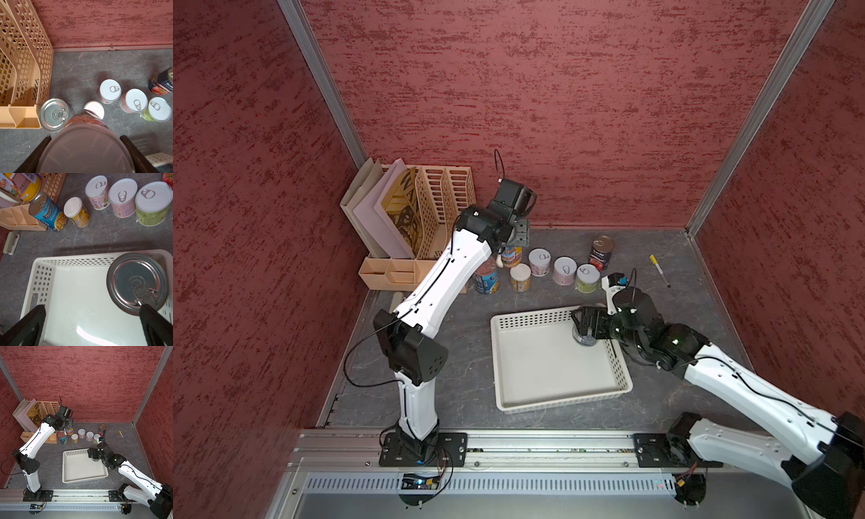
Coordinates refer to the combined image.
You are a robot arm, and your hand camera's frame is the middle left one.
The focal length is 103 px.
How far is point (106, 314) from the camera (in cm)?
25.9
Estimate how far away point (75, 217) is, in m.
0.328
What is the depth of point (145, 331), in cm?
8.7
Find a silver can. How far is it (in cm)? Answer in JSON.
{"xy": [136, 279], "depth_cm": 15.7}
